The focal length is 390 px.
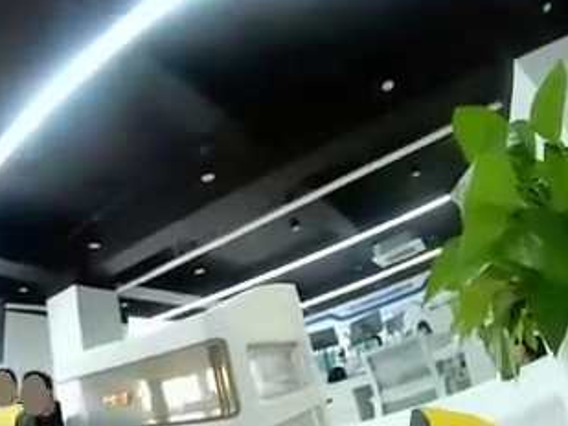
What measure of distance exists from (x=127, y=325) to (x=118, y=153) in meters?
2.931

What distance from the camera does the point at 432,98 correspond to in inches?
123.13

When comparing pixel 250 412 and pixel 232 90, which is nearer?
pixel 250 412

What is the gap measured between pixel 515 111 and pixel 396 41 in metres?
1.509

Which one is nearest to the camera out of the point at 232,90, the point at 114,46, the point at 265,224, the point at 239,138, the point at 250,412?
the point at 250,412

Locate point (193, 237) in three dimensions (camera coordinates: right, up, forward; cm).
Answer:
(-94.5, -26.1, 400.8)

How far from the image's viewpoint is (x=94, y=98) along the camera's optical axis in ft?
7.506

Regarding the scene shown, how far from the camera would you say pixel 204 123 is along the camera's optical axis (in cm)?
280.2

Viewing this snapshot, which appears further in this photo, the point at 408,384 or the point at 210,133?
the point at 210,133

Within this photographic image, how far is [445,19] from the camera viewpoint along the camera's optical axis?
243.7cm

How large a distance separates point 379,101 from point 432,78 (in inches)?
20.33

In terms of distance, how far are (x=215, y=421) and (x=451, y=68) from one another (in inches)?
129.71

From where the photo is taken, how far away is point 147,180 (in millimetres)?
3112

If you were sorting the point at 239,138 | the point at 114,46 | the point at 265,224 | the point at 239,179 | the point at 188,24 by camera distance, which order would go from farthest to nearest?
the point at 265,224
the point at 239,179
the point at 239,138
the point at 188,24
the point at 114,46

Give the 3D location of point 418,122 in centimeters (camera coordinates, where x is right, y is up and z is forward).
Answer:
(124.9, 83.4, 336.2)

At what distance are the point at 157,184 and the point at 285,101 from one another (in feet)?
4.264

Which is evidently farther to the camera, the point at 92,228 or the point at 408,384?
the point at 92,228

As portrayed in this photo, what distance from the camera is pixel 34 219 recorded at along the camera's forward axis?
9.926ft

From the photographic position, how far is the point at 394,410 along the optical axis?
2.167 m

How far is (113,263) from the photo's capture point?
13.078 feet

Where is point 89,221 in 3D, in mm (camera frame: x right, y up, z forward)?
(-1805, -64, 3294)

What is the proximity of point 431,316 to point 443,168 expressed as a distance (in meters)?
1.961

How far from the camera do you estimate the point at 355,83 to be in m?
2.840
